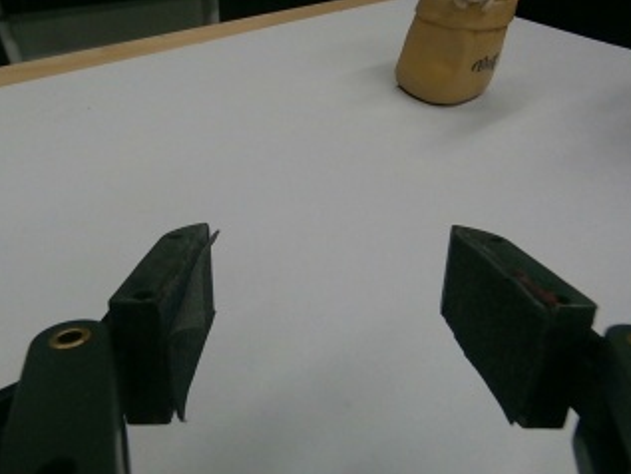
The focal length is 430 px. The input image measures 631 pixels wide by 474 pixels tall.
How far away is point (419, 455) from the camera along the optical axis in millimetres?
157

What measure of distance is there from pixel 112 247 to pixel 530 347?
20.0 centimetres

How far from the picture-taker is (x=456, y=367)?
7.32 inches

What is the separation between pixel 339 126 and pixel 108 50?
0.955 ft

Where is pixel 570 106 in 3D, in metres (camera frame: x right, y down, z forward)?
(0.221, -0.113, 0.388)

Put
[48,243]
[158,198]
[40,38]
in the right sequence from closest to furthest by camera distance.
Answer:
[48,243] < [158,198] < [40,38]

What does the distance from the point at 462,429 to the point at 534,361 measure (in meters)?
0.108

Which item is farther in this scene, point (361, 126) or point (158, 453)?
point (361, 126)

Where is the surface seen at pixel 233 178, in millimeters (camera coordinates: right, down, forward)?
(-52, -37, 269)

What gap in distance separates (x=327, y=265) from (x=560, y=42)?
0.465 meters

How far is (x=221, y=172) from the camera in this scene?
10.75 inches

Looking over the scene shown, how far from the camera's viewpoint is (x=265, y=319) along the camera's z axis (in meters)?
0.193

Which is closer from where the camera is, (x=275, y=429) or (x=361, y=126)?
(x=275, y=429)

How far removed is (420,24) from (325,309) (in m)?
0.256

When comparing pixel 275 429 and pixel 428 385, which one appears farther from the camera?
pixel 428 385

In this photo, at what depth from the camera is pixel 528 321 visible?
2.95 inches

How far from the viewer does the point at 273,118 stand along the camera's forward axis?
33.0 cm

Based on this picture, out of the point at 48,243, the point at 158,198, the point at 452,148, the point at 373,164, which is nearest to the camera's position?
the point at 48,243

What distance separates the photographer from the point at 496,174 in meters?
0.299

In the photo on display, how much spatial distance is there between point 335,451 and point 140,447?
69 mm

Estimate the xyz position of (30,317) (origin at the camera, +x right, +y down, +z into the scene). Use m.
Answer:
(-0.124, 0.035, 0.180)

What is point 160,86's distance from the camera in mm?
356

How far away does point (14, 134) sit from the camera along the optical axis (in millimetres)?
284
